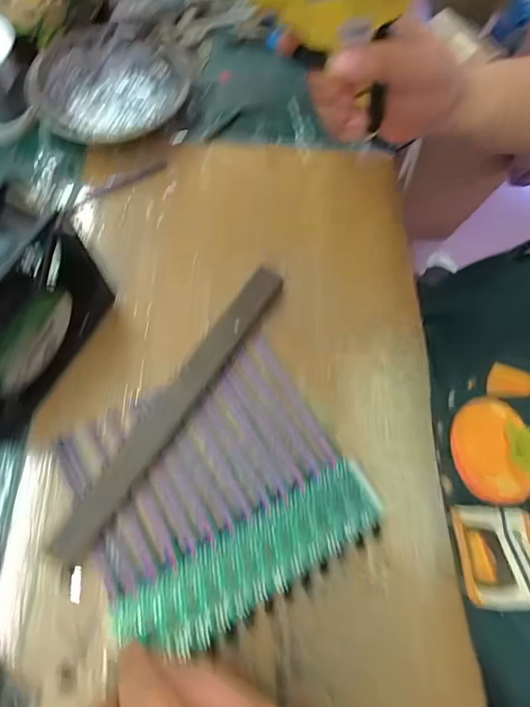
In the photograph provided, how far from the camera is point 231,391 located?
12.56 inches

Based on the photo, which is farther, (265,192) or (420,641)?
(265,192)

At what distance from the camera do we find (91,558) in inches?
11.08

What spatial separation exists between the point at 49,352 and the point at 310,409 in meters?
0.167

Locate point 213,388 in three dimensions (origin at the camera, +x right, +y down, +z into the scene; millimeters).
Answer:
(-36, 19, 316)

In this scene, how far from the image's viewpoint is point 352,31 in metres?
0.258

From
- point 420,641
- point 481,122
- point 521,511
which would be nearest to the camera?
point 521,511

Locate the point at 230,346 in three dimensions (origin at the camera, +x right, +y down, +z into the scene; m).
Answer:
(-0.025, -0.008, 0.316)

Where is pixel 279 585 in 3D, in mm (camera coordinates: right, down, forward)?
(4, 119, 289)

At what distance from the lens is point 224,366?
32.1 cm

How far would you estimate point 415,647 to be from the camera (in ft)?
0.998

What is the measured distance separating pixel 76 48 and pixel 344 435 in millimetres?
373

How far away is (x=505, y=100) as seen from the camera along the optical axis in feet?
1.096

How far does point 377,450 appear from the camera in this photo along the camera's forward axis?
0.324 m

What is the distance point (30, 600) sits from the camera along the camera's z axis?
27.6cm

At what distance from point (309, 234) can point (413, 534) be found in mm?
205

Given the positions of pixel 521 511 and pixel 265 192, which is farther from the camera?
pixel 265 192

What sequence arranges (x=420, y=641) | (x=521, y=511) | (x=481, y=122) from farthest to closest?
(x=481, y=122) → (x=420, y=641) → (x=521, y=511)

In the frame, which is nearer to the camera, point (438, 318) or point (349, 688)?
point (349, 688)

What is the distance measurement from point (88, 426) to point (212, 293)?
12.0cm

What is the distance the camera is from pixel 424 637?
306mm

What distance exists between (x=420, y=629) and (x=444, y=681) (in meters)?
0.024

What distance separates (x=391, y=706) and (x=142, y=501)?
0.529 ft
